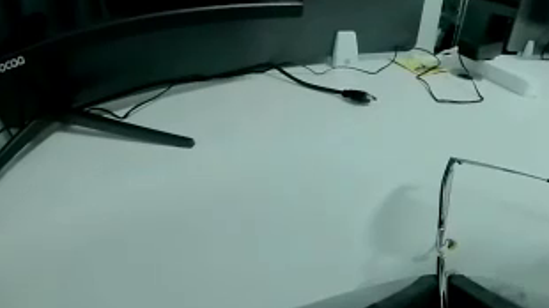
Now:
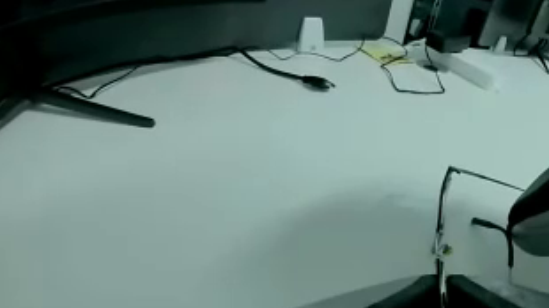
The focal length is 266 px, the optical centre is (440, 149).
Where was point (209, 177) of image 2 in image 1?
[258, 198]
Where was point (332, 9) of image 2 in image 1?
[364, 22]
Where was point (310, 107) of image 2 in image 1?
[350, 121]
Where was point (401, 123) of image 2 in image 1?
[446, 134]
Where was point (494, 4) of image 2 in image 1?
[521, 9]
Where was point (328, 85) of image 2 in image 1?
[369, 99]
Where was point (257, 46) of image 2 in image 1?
[292, 62]
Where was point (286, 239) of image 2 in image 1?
[346, 261]
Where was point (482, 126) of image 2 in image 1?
[526, 133]
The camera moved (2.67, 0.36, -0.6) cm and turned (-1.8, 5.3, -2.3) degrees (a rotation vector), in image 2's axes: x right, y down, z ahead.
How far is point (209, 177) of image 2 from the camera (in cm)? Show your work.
Match in image 1: (258, 198)
Lens distortion: too large to triangulate
Estimated depth ~ 17.5 cm
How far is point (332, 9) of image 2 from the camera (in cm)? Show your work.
Match in image 1: (364, 22)
Lens distortion: too large to triangulate
Estimated depth ~ 40.7 cm
